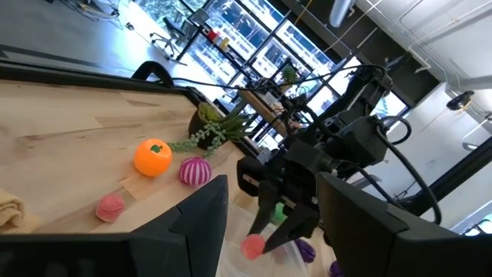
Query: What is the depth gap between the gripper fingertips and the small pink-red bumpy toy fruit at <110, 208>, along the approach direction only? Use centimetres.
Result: ~12.4 centimetres.
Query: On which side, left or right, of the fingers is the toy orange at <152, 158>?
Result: Left.
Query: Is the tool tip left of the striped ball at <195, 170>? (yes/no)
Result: No.
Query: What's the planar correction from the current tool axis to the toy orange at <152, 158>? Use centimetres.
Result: 14.4 centimetres to the left, then 8.5 centimetres down.
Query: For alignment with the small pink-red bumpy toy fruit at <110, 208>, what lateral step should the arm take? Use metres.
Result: 0.156 metres to the left.
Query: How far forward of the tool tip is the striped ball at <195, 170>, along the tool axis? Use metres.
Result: ~0.272 metres.
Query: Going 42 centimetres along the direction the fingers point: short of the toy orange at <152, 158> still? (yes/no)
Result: No.
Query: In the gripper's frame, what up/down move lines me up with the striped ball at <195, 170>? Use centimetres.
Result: 13.0 centimetres down.
